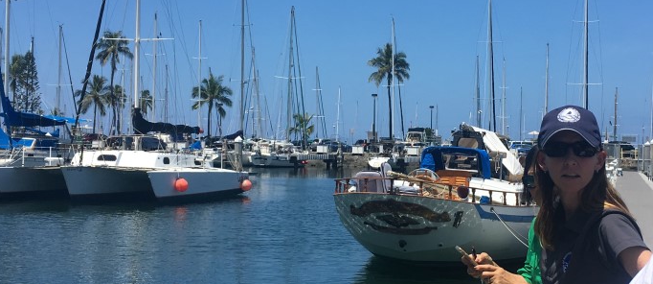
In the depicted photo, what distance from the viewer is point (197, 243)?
24030mm

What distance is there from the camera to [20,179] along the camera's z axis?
1526 inches

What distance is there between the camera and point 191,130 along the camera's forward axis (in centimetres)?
4516

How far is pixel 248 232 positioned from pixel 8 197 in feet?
54.7

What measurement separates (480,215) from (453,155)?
16.9 ft

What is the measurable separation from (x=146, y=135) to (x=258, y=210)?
9.77m

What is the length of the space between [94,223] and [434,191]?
668 inches

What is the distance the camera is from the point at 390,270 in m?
17.8

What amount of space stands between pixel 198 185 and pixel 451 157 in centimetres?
2130

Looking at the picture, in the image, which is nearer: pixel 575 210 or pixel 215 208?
pixel 575 210

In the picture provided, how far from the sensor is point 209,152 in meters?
60.4

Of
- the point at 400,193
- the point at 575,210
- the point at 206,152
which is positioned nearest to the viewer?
the point at 575,210

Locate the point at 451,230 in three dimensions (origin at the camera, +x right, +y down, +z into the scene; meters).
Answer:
(2.44, 1.73, 15.75)

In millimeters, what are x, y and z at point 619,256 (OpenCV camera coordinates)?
(1066, 415, 2874)

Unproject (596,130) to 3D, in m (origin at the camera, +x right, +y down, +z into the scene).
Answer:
(1.09, -0.05, 3.23)

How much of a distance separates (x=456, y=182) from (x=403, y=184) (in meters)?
2.02

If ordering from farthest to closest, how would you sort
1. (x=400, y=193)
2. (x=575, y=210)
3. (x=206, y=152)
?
1. (x=206, y=152)
2. (x=400, y=193)
3. (x=575, y=210)

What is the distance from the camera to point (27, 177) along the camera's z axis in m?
39.1

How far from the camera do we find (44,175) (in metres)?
40.0

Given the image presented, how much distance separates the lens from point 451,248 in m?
16.2

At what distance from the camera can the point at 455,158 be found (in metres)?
20.4

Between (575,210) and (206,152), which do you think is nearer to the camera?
(575,210)

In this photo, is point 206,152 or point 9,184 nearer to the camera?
point 9,184
